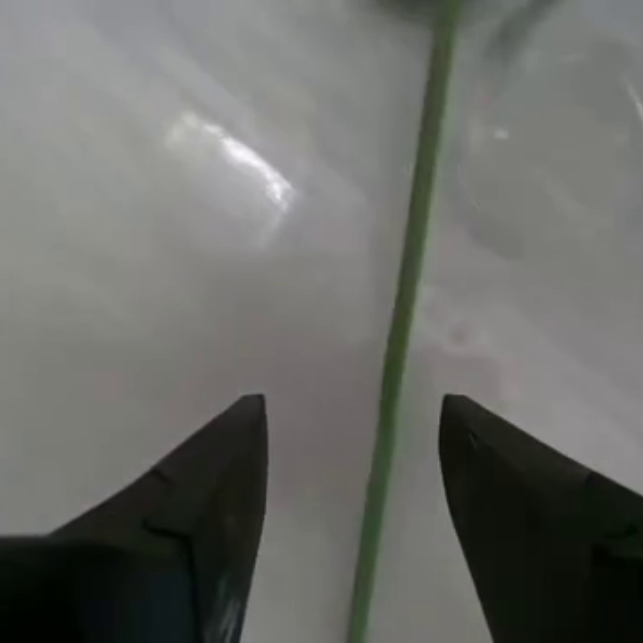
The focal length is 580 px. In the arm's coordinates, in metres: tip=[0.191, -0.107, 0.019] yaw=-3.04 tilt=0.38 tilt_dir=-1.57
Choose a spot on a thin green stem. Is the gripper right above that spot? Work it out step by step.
Thin green stem: at (408, 322)
Spot straight below the gripper: (350, 416)
Error right in the picture ≈ 0.012 m
Error up in the picture ≈ 0.020 m
Picture right, in the arm's axes = (cos(yaw), sin(yaw)) = (cos(-3.04), sin(-3.04)) = (-0.995, -0.101)
Picture up, in the arm's axes = (-sin(yaw), cos(yaw)) = (0.101, -0.995)
Move = error right · picture right + error up · picture up = 0.012 · (-0.995, -0.101) + 0.020 · (0.101, -0.995) = (-0.010, -0.021) m
Goal = tip + move = (0.191, -0.107) + (-0.010, -0.021) = (0.181, -0.128) m
Length of the move = √((-0.010)² + (-0.021)²) = 0.023 m
Lined up (within 0.02 m)? 0.023 ≥ 0.02, so no
